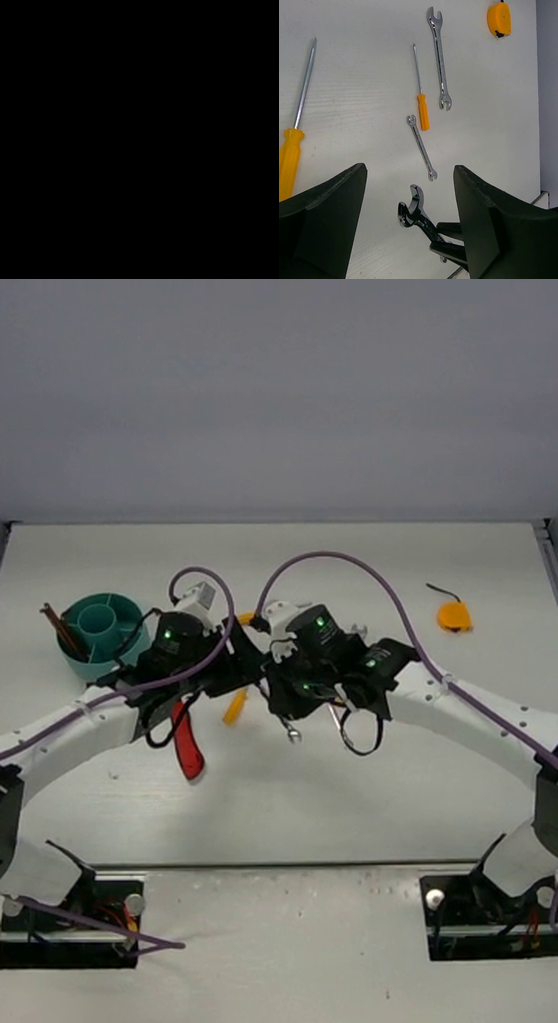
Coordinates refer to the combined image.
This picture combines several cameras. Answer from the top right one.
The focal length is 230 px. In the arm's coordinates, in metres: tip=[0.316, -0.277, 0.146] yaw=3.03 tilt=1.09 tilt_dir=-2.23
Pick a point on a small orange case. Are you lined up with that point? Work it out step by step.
Small orange case: at (499, 19)
Where the gripper would land if it went straight down: (329, 156)
Gap right in the picture ≈ 0.301 m
Gap up in the picture ≈ 0.240 m
Picture right, in the arm's axes = (cos(yaw), sin(yaw)) = (cos(3.03), sin(3.03)) = (-0.994, 0.111)
Picture up, in the arm's axes = (-sin(yaw), cos(yaw)) = (-0.111, -0.994)
Move = gap right × picture right + gap up × picture up = 0.301 × (-0.994, 0.111) + 0.240 × (-0.111, -0.994) = (-0.326, -0.205) m
Target = tip + move = (0.316, -0.277) + (-0.326, -0.205) = (-0.010, -0.482) m
Distance to move = √((-0.326)² + (-0.205)²) = 0.385 m
Lined up (within 0.02 m)? 0.385 ≥ 0.02, so no
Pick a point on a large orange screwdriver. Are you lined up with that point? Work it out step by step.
Large orange screwdriver: at (288, 165)
Where the gripper would land if it went straight down: (329, 156)
Gap right in the picture ≈ -0.044 m
Gap up in the picture ≈ -0.005 m
Picture right, in the arm's axes = (cos(yaw), sin(yaw)) = (cos(3.03), sin(3.03)) = (-0.994, 0.111)
Picture up, in the arm's axes = (-sin(yaw), cos(yaw)) = (-0.111, -0.994)
Move = gap right × picture right + gap up × picture up = -0.044 × (-0.994, 0.111) + (-0.005) × (-0.111, -0.994) = (0.044, 0.000) m
Target = tip + move = (0.316, -0.277) + (0.044, 0.000) = (0.360, -0.277) m
Distance to move = √(0.044² + 0.000²) = 0.044 m
Lined up (within 0.02 m)? 0.044 ≥ 0.02, so no
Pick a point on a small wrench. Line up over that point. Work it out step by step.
Small wrench: at (422, 147)
Where the gripper would land if it went straight down: (329, 156)
Gap right in the picture ≈ 0.131 m
Gap up in the picture ≈ 0.007 m
Picture right, in the arm's axes = (cos(yaw), sin(yaw)) = (cos(3.03), sin(3.03)) = (-0.994, 0.111)
Picture up, in the arm's axes = (-sin(yaw), cos(yaw)) = (-0.111, -0.994)
Move = gap right × picture right + gap up × picture up = 0.131 × (-0.994, 0.111) + 0.007 × (-0.111, -0.994) = (-0.131, 0.008) m
Target = tip + move = (0.316, -0.277) + (-0.131, 0.008) = (0.185, -0.269) m
Distance to move = √((-0.131)² + 0.008²) = 0.131 m
Lined up before moving (within 0.02 m)? 0.131 ≥ 0.02, so no
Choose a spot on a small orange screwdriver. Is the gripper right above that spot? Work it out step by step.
Small orange screwdriver: at (422, 111)
Where the gripper would land if it went straight down: (329, 156)
Gap right in the picture ≈ 0.125 m
Gap up in the picture ≈ 0.057 m
Picture right, in the arm's axes = (cos(yaw), sin(yaw)) = (cos(3.03), sin(3.03)) = (-0.994, 0.111)
Picture up, in the arm's axes = (-sin(yaw), cos(yaw)) = (-0.111, -0.994)
Move = gap right × picture right + gap up × picture up = 0.125 × (-0.994, 0.111) + 0.057 × (-0.111, -0.994) = (-0.131, -0.043) m
Target = tip + move = (0.316, -0.277) + (-0.131, -0.043) = (0.185, -0.320) m
Distance to move = √((-0.131)² + (-0.043)²) = 0.138 m
Lined up (within 0.02 m)? 0.138 ≥ 0.02, so no
